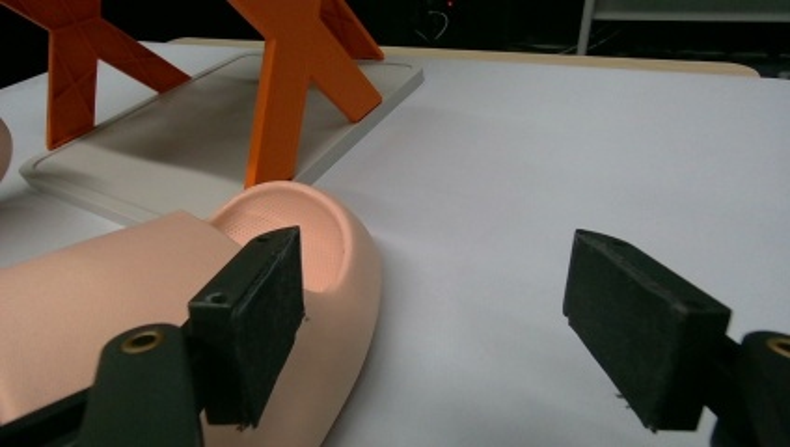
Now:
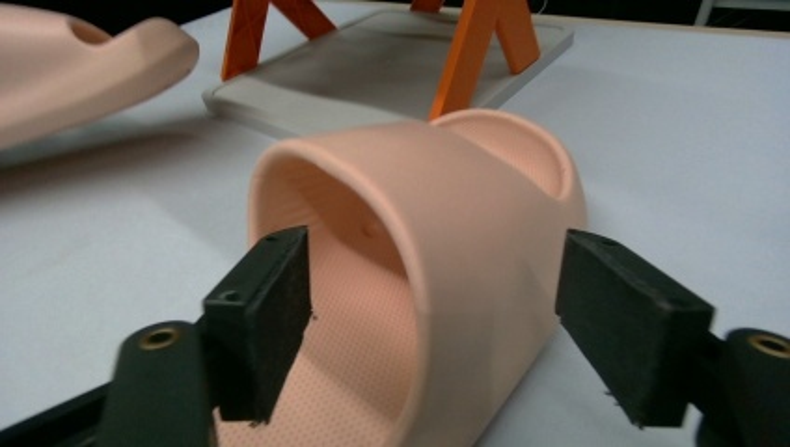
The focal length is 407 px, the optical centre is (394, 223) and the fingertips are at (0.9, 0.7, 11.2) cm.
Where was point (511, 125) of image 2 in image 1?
[307, 199]
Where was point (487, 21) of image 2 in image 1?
[297, 79]
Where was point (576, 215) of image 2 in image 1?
[354, 300]
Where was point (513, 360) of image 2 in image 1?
out of view
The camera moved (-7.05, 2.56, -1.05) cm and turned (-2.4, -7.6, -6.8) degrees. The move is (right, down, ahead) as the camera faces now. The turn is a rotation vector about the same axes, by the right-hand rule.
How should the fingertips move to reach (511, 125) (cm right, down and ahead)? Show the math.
Match in image 1: (307, 199)
Lens distortion: small
Corrected for the turn = (307, 199) rotated by (2.4, 7.6, 6.8) degrees = (366, 176)
Shift in x = 366 - 511 = -145 px
Pixels from centre = 366 - 394 = -28 px
Depth = (focal length · move right - pixels from centre · move ahead) / shift = (407 · (-7.05) - (-28) · (-1.05)) / (-145) = (-2869.35 - 29.4) / (-145) = -2898.75 / (-145) = 20.0 cm
Right of the camera = (x - centre x) · depth / focal length = (511 - 394) · 20.0 / 407 = 5.7 cm
Down from the camera = (y - centre y) · depth / focal length = (125 - 223) · 20.0 / 407 = -4.8 cm
Offset = (right, down, depth) - fingertips = (5.7, -4.8, 20.0) - (0.9, 0.7, 11.2) = (4.8, -5.5, 8.8) cm
Would closing now pinch that exact spot? no
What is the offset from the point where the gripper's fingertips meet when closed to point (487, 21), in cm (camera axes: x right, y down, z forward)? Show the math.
Match in image 1: (297, 79)
Lens distortion: small
Corrected for the turn = (297, 79) rotated by (2.4, 7.6, 6.8) degrees = (370, 55)
Shift in x = 370 - 487 = -117 px
Pixels from centre = 370 - 394 = -24 px
Depth = (focal length · move right - pixels from centre · move ahead) / shift = (407 · (-7.05) - (-24) · (-1.05)) / (-117) = (-2869.35 - 25.2) / (-117) = -2894.55 / (-117) = 24.7 cm
Right of the camera = (x - centre x) · depth / focal length = (487 - 394) · 24.7 / 407 = 5.6 cm
Down from the camera = (y - centre y) · depth / focal length = (21 - 223) · 24.7 / 407 = -12.3 cm
Offset = (right, down, depth) - fingertips = (5.6, -12.3, 24.7) - (0.9, 0.7, 11.2) = (4.7, -13.0, 13.5) cm
Would closing now pinch that exact spot? no
